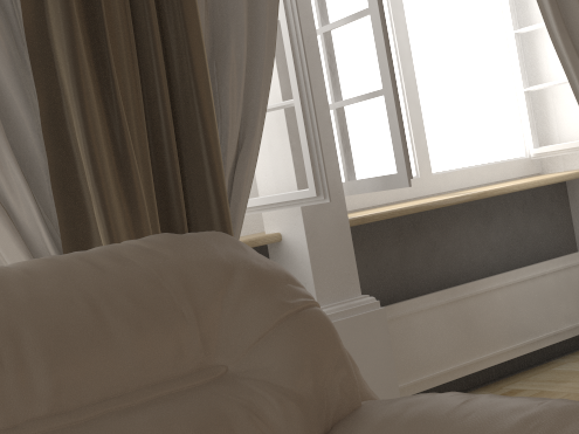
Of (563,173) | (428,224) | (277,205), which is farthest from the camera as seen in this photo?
(563,173)

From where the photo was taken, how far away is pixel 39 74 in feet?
7.64

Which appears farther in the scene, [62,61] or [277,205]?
[277,205]

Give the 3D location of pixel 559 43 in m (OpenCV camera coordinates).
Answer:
(0.95, -0.61, 3.77)

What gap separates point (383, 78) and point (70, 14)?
1376mm

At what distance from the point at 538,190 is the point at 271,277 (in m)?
3.15

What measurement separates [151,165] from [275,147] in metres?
0.91

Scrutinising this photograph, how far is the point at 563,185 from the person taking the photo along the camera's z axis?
16.1 ft

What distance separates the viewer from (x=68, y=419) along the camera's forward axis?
151cm

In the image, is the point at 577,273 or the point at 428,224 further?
the point at 577,273

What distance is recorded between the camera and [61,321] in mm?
1587

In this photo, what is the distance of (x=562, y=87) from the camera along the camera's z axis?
486 centimetres

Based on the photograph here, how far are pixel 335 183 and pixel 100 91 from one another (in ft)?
4.07

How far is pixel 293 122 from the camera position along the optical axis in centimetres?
338

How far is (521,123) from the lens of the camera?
4945 millimetres

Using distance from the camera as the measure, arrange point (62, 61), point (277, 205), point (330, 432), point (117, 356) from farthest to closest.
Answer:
point (277, 205), point (62, 61), point (330, 432), point (117, 356)

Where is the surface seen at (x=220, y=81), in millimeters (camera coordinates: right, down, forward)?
(-184, -361, 2753)

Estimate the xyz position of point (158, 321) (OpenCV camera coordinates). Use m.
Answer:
(-0.21, 0.17, 1.68)

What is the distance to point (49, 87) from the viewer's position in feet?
7.68

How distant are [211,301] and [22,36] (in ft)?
3.27

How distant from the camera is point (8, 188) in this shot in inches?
91.6

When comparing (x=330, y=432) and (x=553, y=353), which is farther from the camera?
(x=553, y=353)

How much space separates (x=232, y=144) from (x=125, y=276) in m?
1.08
